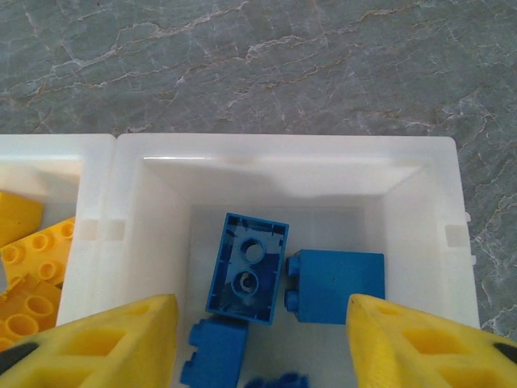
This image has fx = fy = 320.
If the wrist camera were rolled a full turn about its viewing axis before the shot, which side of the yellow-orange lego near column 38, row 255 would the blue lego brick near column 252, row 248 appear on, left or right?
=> right
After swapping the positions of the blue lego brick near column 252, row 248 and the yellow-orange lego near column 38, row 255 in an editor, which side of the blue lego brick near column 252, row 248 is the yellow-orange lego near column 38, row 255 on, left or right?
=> right
